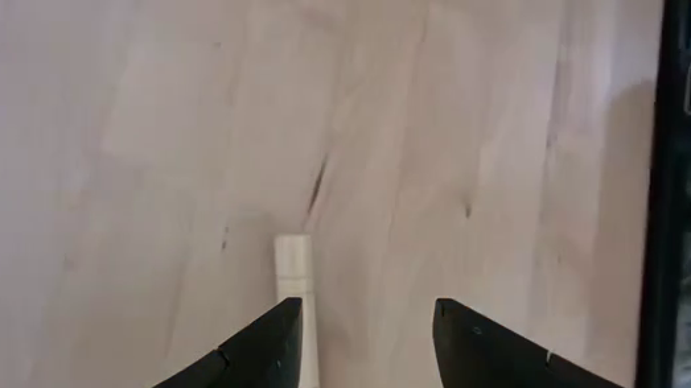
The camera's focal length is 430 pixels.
Query: How much more forward travel do the fingers need to be level with the wooden tool handle at (292, 244)? A rough figure will do. Tell me briefly.
Result: 9 centimeters in the pointing direction.
Query: Is the wooden tool handle at (292, 244) further left than the gripper is? Write 1 for yes and 0 for no.
Result: 1
